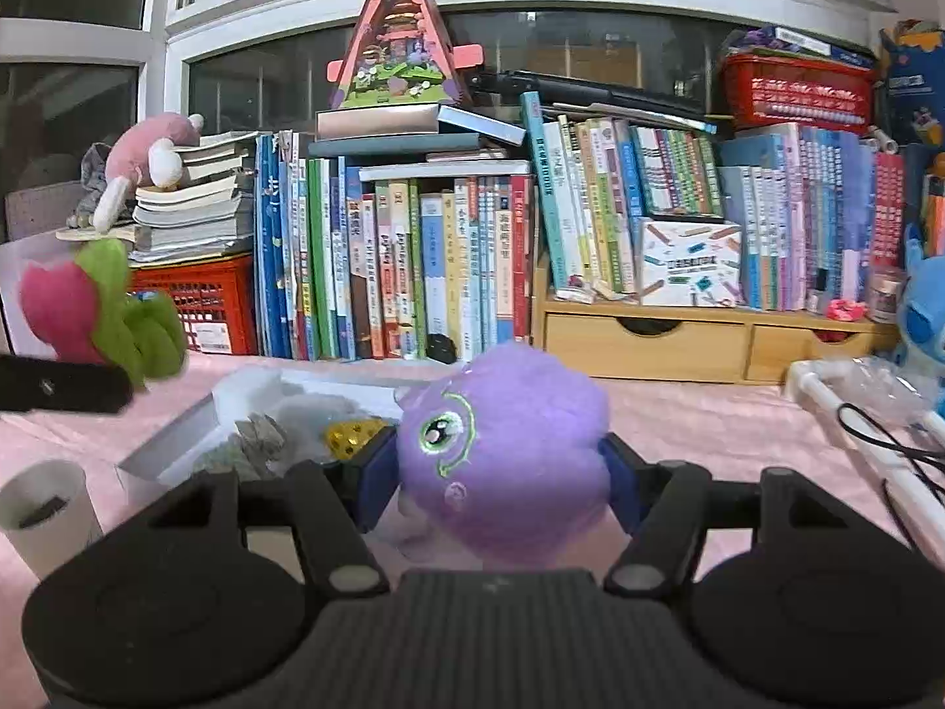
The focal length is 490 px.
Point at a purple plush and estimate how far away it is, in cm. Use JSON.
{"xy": [501, 460], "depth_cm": 11.9}
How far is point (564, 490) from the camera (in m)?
0.117
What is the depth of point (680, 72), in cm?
69.2
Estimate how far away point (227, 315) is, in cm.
56.5
